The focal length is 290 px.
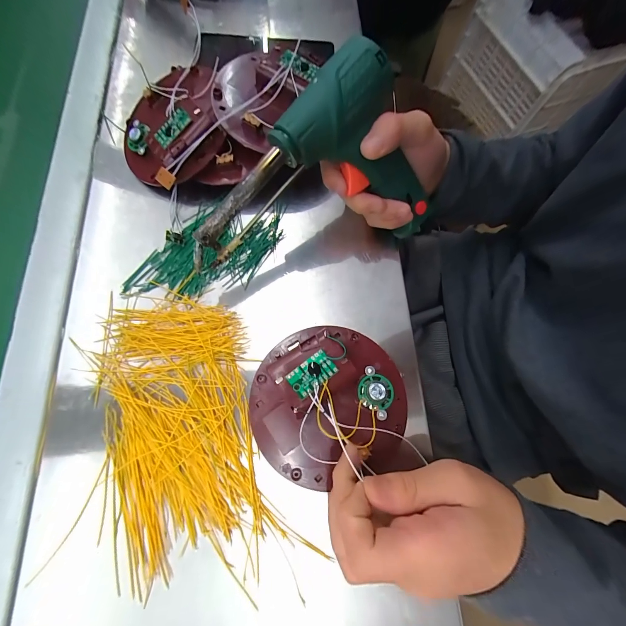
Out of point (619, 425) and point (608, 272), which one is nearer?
point (619, 425)

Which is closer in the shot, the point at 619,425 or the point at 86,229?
the point at 619,425

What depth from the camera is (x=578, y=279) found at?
25.5 centimetres

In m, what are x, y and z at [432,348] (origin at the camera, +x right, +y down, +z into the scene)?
(0.156, 0.047, 0.376)

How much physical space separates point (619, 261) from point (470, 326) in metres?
0.153

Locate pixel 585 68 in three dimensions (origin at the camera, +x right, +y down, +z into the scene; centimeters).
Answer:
(59.3, -53.3, 62.5)

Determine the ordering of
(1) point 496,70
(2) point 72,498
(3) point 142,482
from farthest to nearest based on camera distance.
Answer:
1. (1) point 496,70
2. (2) point 72,498
3. (3) point 142,482

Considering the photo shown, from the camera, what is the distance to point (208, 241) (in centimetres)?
19.7

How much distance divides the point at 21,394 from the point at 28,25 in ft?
1.601

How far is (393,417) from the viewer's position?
223 millimetres

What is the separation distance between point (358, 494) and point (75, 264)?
0.300 m

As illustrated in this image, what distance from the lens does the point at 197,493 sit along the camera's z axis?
20.9 cm

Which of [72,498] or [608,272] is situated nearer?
[608,272]

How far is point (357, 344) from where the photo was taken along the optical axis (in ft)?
0.807

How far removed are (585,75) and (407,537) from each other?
991mm

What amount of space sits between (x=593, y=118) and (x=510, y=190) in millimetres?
78

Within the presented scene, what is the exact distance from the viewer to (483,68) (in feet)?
2.512

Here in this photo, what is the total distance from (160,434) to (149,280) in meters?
0.131

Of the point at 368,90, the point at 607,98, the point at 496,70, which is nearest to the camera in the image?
the point at 368,90

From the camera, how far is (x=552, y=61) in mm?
632

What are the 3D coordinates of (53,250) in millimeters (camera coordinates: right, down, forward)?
(-237, -57, 263)

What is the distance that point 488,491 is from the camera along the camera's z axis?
16.0cm

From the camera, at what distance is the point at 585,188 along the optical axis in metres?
0.250
